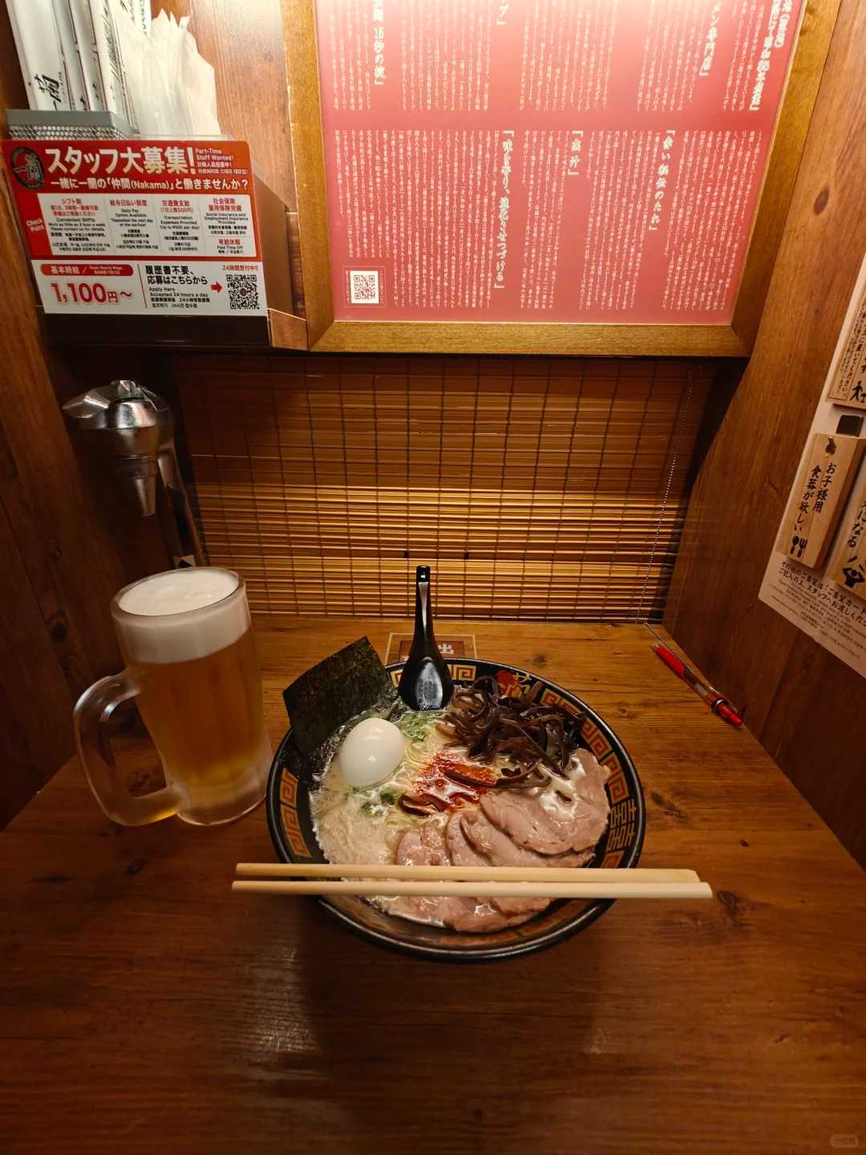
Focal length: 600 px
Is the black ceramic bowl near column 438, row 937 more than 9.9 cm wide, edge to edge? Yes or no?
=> yes
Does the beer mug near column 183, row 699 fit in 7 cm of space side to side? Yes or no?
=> no
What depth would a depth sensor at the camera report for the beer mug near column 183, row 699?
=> The depth is 33.2 cm.
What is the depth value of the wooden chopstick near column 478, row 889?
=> 27.9 cm from the camera.
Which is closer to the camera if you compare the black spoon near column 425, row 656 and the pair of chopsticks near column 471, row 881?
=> Should be the pair of chopsticks.
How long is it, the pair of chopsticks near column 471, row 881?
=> Estimated 22.3 cm.
